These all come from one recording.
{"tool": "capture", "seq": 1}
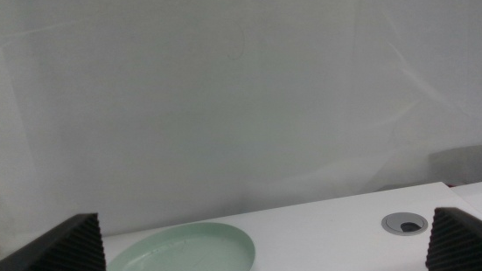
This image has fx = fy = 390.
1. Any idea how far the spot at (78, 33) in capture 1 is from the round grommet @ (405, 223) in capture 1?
19.7 in
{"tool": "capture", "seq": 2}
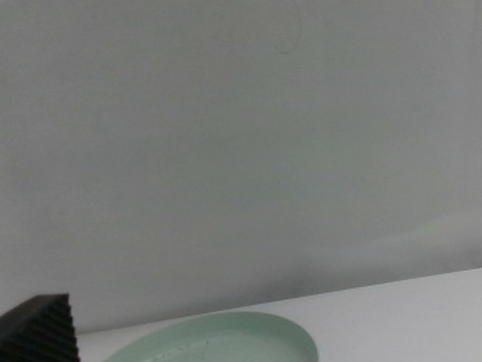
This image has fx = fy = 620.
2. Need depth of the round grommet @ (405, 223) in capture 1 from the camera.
20.1 in
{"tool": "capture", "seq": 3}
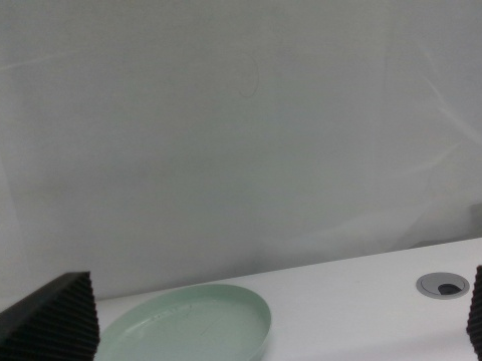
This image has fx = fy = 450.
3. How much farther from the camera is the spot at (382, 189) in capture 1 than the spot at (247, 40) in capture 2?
3.6 in
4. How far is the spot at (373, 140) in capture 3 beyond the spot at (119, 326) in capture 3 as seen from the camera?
3.3 in
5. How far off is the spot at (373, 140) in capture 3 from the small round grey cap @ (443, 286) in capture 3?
8.1 in
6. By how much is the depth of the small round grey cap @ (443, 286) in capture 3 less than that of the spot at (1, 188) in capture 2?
4.0 in
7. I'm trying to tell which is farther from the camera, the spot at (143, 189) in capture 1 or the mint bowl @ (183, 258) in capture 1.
the spot at (143, 189) in capture 1
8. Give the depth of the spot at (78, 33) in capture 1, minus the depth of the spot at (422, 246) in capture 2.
-3.3 in
